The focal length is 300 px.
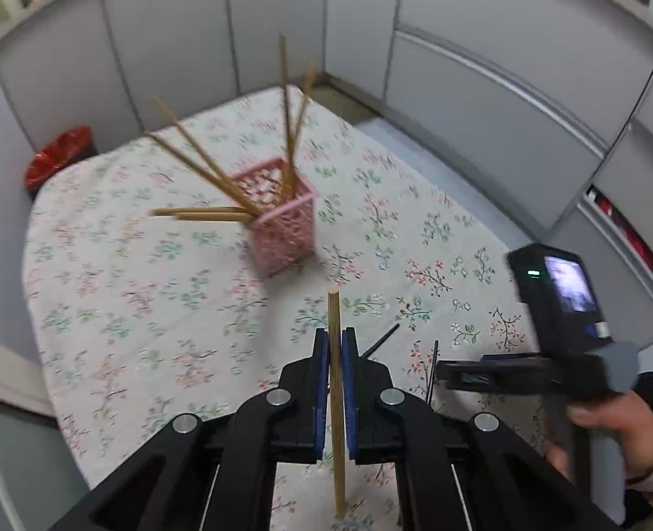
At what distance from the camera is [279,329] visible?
0.304 metres

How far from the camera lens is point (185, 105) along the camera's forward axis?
895mm

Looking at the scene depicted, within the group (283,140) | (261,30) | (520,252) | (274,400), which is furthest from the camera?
(261,30)

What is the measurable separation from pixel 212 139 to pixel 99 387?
0.422m

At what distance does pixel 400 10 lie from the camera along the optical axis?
0.650 meters

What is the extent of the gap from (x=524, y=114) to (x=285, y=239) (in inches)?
27.38

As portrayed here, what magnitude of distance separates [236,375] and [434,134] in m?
0.923

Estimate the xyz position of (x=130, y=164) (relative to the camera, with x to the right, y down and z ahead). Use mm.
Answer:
(-354, -181, 436)

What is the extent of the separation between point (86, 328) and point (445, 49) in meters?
1.000

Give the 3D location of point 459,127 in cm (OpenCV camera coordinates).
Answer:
(39.6, -41.7, 77.3)

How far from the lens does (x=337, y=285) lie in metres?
0.331

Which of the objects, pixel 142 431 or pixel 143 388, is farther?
pixel 143 388

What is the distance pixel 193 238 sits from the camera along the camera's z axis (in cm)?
36.3

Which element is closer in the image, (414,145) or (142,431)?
(142,431)

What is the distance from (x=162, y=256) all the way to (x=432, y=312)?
1.096ft

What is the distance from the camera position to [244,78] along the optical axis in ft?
3.139

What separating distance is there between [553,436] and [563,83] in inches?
27.94

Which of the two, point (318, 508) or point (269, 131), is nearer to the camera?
point (318, 508)

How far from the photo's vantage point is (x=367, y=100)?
104.0cm

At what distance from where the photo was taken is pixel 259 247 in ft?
0.939

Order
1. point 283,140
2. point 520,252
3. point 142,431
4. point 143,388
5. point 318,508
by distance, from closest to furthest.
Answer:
point 520,252
point 318,508
point 142,431
point 143,388
point 283,140

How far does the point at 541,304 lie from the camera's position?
0.520ft

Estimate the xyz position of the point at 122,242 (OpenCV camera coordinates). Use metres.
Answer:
(-0.290, -0.033, 0.354)
